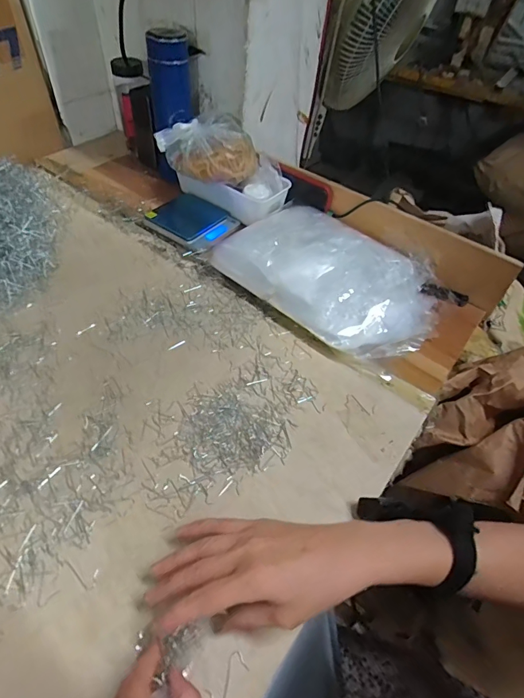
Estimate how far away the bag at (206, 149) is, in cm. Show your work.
Opposite edges: (158, 148), (255, 148)
Real size ≈ 15.6 cm
Size in the image = 255 − 158 = 97 px
Focal length ≈ 410 px
Distance = focal length × real size ÷ size in the image = 410 × 15.6 ÷ 97 = 65.9 cm
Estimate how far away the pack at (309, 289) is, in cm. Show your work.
Opposite edges: (233, 234), (429, 333)
Real size ≈ 32.1 cm
Size in the image = √((429 − 233)² + (333 − 234)²) = 220 px
Distance = focal length × real size ÷ size in the image = 410 × 32.1 ÷ 220 = 59.8 cm
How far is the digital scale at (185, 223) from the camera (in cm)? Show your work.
Opposite edges: (143, 222), (239, 226)
Real size ≈ 15.9 cm
Size in the image = √((239 − 143)² + (226 − 222)²) = 96 px
Distance = focal length × real size ÷ size in the image = 410 × 15.9 ÷ 96 = 67.9 cm
